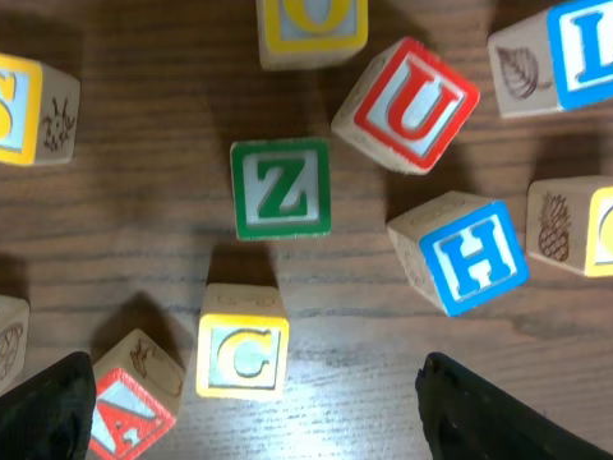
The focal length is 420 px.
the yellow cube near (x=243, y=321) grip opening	0.03 m
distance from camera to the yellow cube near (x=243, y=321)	0.13 m
